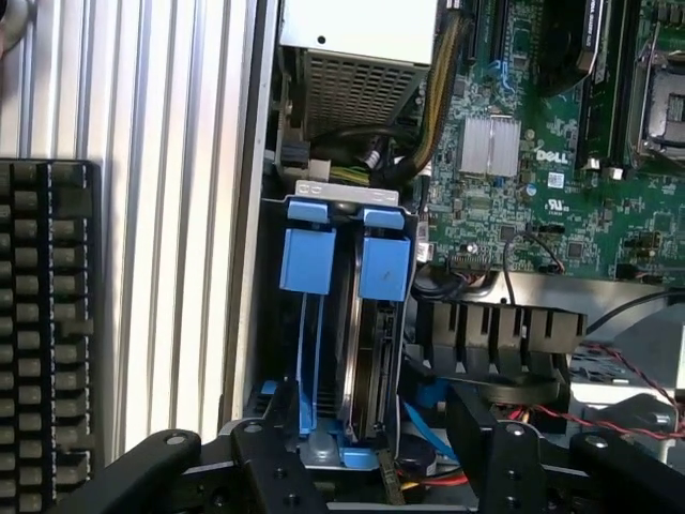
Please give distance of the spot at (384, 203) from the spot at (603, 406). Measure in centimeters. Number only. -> 19.5
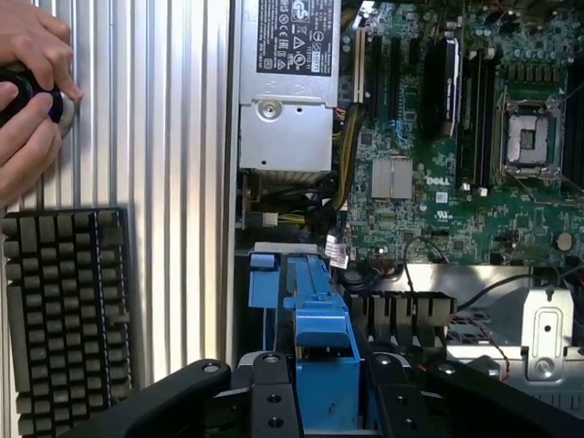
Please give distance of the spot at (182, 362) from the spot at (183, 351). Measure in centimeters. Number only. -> 1.4
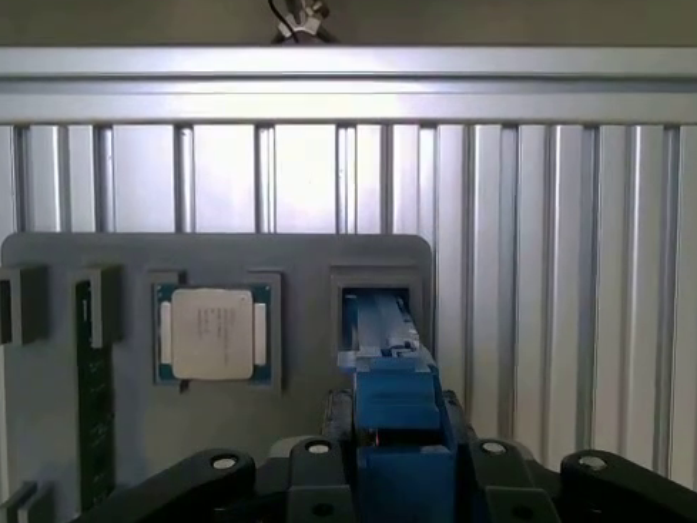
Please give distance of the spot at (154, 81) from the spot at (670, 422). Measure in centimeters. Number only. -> 30.7
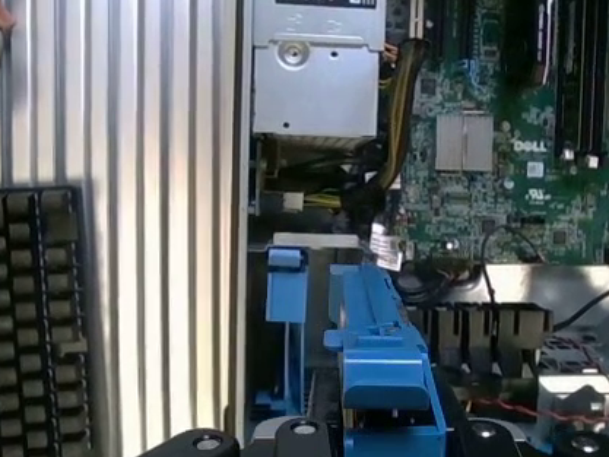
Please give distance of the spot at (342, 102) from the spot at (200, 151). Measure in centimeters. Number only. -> 19.8
